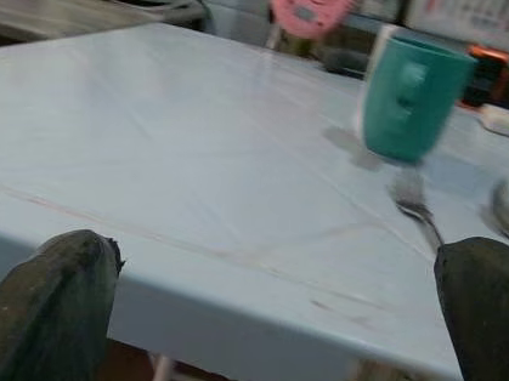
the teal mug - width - 3 inches
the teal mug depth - 14 inches
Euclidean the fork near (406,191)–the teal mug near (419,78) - 3 inches
